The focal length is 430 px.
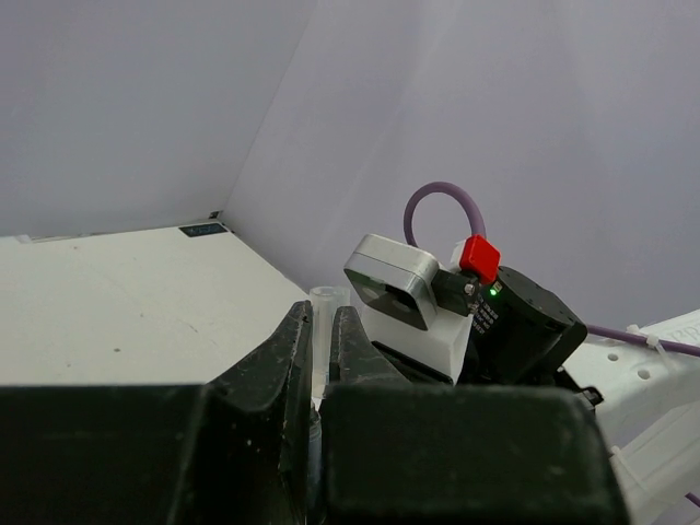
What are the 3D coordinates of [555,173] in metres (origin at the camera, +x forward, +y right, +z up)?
(0.670, 0.335, 0.146)

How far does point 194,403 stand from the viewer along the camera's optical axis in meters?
0.04

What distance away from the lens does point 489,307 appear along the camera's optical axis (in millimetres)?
256

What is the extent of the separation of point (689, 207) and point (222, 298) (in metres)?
0.70

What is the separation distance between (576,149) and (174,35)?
0.62 m

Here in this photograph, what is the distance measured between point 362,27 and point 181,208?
48.0 centimetres

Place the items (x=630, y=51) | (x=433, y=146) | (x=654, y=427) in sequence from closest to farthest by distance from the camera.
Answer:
(x=654, y=427), (x=630, y=51), (x=433, y=146)

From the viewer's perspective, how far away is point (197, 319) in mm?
622

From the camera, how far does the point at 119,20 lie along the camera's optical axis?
0.53 m

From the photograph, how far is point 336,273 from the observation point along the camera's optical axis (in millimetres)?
872

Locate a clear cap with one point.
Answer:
[324, 298]

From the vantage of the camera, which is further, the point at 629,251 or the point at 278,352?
the point at 629,251

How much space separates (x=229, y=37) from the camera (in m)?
0.69

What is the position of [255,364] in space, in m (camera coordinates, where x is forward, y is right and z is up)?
(0.091, -0.018, -0.021)

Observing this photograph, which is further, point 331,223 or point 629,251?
point 331,223

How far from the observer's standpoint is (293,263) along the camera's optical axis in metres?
0.91

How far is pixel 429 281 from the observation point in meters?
0.20

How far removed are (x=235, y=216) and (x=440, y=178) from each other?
460 millimetres
